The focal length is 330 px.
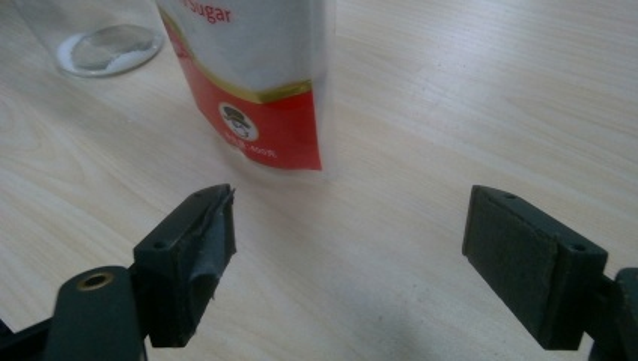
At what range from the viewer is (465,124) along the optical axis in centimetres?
19.4

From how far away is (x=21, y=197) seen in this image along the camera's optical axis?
0.614 feet

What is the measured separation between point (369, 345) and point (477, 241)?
67 millimetres

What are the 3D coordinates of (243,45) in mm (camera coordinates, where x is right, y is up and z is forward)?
(-26, 47, 112)

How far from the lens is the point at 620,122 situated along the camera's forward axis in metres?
0.19

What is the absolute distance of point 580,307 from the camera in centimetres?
6.6

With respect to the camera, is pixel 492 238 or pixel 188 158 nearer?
pixel 492 238

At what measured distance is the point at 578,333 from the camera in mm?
68

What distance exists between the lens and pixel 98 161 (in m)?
0.20

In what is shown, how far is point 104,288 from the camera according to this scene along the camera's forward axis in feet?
0.20

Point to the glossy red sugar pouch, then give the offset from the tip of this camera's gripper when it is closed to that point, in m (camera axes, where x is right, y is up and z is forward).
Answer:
(256, 83), offset (-0.032, 0.045, 0.010)

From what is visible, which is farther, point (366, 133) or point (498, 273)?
point (366, 133)

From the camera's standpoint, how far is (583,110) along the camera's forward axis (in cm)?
19.5

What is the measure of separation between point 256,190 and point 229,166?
2.4 centimetres

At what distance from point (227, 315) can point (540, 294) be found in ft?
0.39

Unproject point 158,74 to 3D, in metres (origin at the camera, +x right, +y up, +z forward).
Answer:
(-0.116, 0.079, 0.238)

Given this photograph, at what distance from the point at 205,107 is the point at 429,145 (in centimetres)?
12.4
